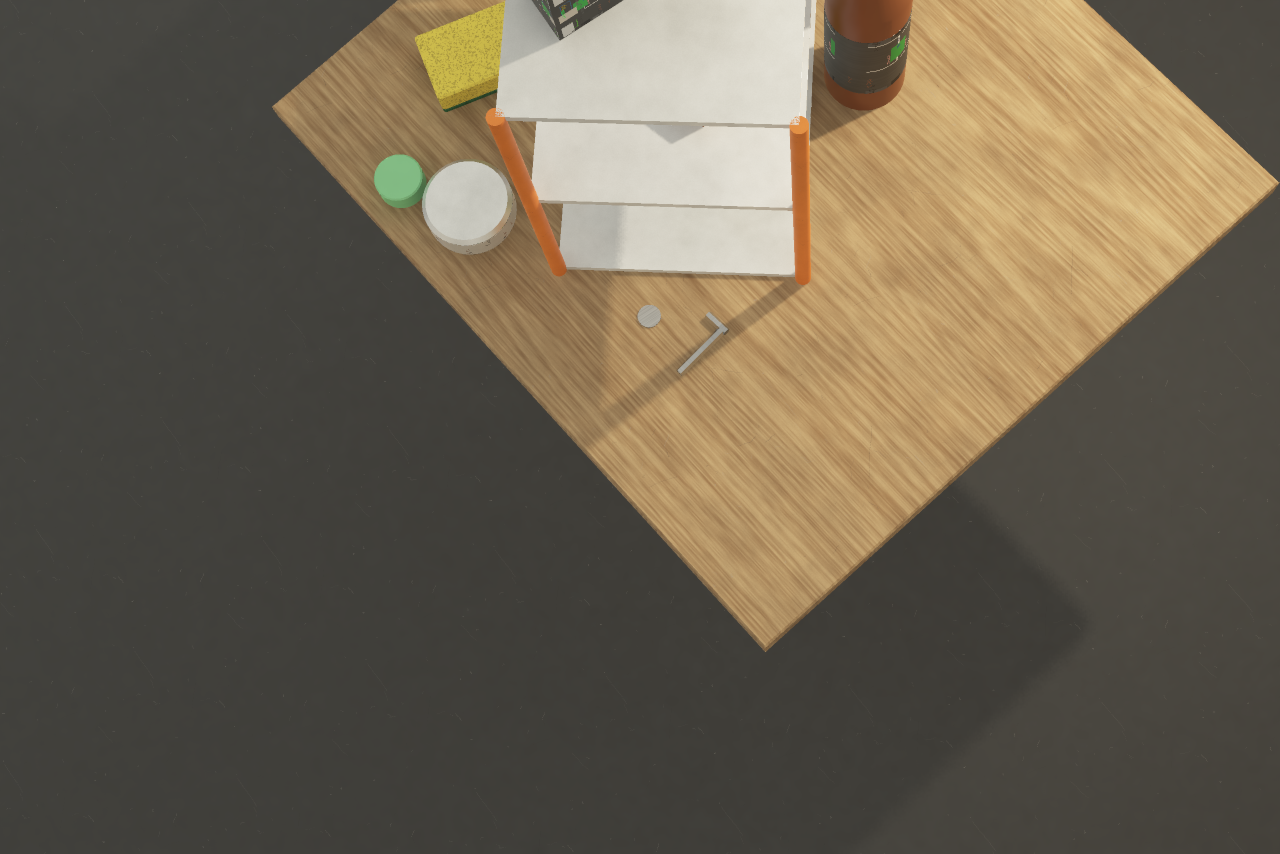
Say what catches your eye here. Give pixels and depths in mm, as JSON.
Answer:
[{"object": "sponge", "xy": [464, 57], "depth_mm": 1830}, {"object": "coin", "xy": [649, 316], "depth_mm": 1789}]

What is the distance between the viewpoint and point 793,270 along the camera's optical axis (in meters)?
1.78

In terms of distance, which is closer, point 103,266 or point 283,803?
point 283,803

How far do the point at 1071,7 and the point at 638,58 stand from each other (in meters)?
0.56

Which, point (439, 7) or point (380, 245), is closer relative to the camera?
point (439, 7)

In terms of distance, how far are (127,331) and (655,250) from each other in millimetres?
1089

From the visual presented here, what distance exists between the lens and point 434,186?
1.80m

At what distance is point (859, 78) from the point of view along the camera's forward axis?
174.7cm

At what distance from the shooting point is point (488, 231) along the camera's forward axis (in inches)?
70.35

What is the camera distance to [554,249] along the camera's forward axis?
1738mm

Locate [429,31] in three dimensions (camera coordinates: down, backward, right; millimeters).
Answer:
(-375, -1840, -200)

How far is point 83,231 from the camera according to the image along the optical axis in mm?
2664

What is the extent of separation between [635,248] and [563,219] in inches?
2.92

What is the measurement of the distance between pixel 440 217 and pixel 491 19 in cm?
20.1

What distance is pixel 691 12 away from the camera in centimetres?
145.7

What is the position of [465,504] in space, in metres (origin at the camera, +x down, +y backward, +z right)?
(0.101, -2.527, -0.227)

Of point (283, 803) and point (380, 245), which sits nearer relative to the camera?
point (283, 803)

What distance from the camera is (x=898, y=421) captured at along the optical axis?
5.733 ft
